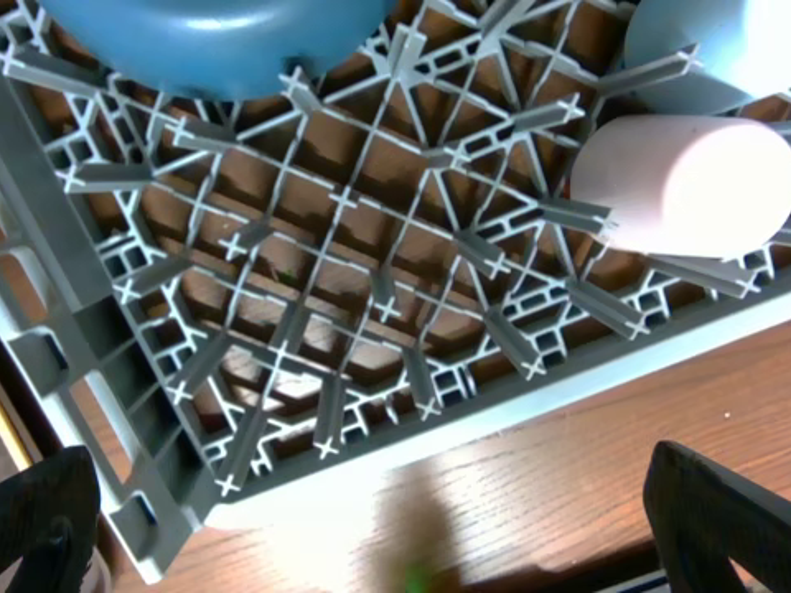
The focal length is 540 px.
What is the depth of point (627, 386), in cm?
35.8
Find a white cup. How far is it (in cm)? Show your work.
Pixel: (692, 175)
Edges: (680, 253), (688, 115)
Size in pixels = √((688 - 680)² + (253 - 115)²) = 138 px
True size ≈ 6.0 cm
Distance from the camera = focal length · true size / size in pixels = 540 · 6.0 / 138 = 23.5 cm
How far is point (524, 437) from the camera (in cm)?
36.3
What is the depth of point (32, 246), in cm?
26.5
